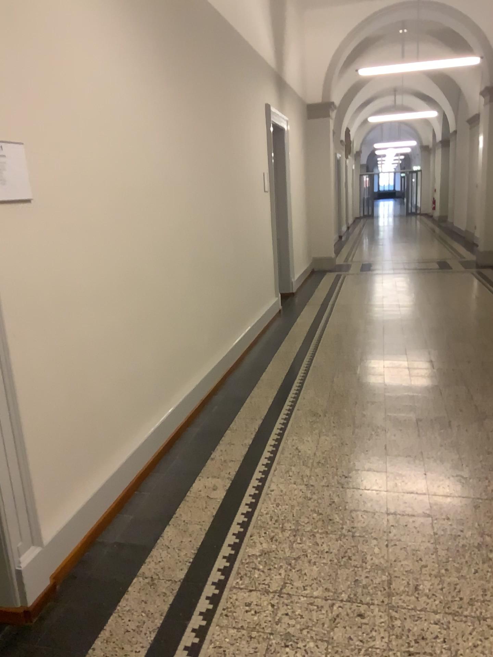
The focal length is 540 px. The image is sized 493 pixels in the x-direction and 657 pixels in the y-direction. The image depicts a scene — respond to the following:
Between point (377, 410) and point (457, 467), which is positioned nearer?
point (457, 467)

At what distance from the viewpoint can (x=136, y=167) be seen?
3021 mm

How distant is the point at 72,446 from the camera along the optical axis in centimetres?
241

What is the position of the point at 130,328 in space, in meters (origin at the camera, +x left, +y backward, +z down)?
(0.63, -2.97, 0.04)

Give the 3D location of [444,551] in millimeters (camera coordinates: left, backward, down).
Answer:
(-830, -2266, 963)

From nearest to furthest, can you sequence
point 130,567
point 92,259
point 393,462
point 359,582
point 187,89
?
point 359,582 < point 130,567 < point 92,259 < point 393,462 < point 187,89

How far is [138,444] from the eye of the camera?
3049mm

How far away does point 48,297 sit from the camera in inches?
87.4

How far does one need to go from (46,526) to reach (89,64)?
2.07m

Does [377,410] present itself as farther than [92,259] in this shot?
Yes

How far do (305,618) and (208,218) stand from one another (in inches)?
120

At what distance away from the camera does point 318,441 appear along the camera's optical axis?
3.35 m

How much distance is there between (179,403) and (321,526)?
56.7 inches

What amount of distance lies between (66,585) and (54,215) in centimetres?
152

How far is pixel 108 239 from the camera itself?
2717 mm

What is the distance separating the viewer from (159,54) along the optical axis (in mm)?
3350

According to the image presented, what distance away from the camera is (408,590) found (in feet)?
6.79

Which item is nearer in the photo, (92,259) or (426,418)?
(92,259)

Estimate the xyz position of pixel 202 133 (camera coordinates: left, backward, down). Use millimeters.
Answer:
(331, -4219, -1460)

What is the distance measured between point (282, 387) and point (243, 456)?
1158 mm

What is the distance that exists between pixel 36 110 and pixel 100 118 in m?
0.52

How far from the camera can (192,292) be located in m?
3.95

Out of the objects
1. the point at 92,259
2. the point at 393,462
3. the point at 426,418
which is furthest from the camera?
the point at 426,418
